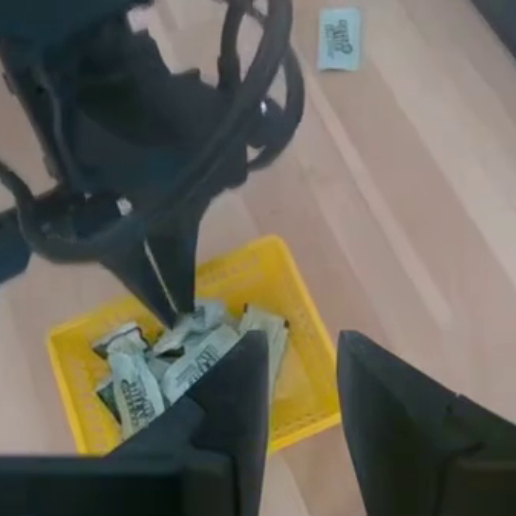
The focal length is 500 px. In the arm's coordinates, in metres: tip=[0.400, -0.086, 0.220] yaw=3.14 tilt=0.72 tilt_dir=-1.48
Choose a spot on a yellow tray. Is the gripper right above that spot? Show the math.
Yellow tray: at (251, 276)
Where the gripper would land: (292, 420)
Error right in the picture ≈ -0.023 m
Error up in the picture ≈ 0.090 m
Picture right, in the arm's axes = (cos(yaw), sin(yaw)) = (cos(3.14), sin(3.14)) = (-1.000, 0.002)
Picture up, in the arm's axes = (-sin(yaw), cos(yaw)) = (-0.002, -1.000)
Move = error right × picture right + error up × picture up = -0.023 × (-1.000, 0.002) + 0.090 × (-0.002, -1.000) = (0.023, -0.090) m
Goal = tip + move = (0.400, -0.086) + (0.023, -0.090) = (0.423, -0.176) m
Length of the move = √(0.023² + (-0.090)²) = 0.093 m
Lined up (within 0.02 m)? 0.093 ≥ 0.02, so no
